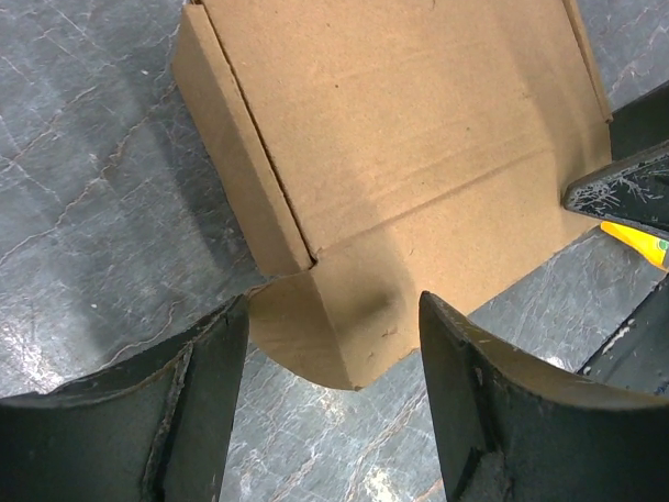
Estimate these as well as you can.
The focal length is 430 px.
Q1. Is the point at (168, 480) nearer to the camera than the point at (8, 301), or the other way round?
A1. point at (168, 480)

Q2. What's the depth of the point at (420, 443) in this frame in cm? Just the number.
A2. 21.9

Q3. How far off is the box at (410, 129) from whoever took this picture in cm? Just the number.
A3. 15.9

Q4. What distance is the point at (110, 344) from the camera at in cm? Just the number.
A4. 15.9

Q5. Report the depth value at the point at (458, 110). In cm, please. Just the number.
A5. 17.0

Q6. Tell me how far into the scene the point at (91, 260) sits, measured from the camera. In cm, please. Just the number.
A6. 15.8

